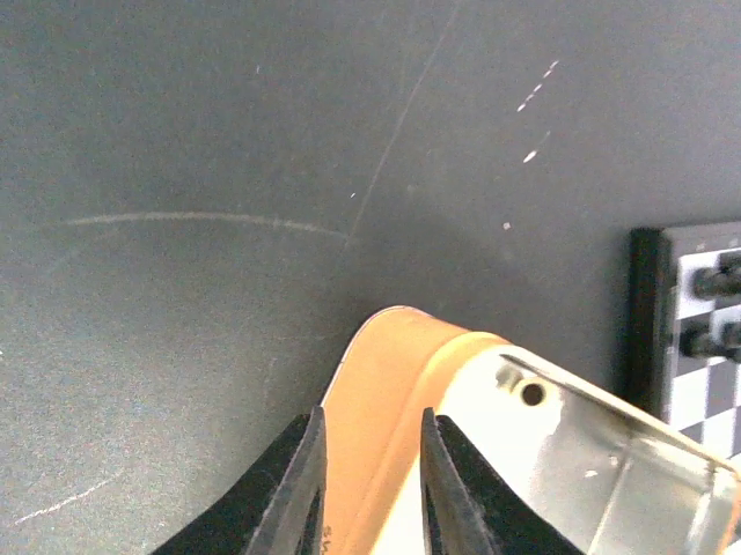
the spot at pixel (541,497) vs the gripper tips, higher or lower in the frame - Lower.
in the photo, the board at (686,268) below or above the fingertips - Above.
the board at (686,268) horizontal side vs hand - Right.
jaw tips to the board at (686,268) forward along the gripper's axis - 13.8cm.
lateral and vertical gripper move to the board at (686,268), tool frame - Right 15.7cm; down 2.2cm.
